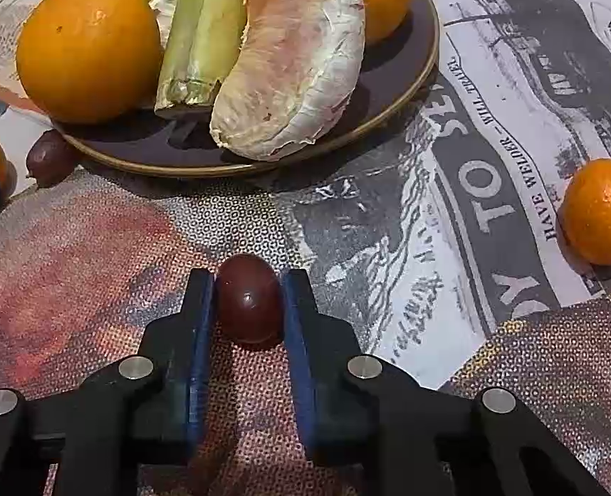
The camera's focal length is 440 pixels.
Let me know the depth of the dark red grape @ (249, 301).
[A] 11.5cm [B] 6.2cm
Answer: A
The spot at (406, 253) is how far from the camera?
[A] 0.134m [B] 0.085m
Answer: A
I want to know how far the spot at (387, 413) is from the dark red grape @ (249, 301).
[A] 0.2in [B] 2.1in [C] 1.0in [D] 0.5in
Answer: B
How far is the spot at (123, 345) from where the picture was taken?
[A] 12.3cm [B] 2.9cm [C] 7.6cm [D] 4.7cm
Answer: A
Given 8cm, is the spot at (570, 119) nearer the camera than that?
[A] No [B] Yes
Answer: A
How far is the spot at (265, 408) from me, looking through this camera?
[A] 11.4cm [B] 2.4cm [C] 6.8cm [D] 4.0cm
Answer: A
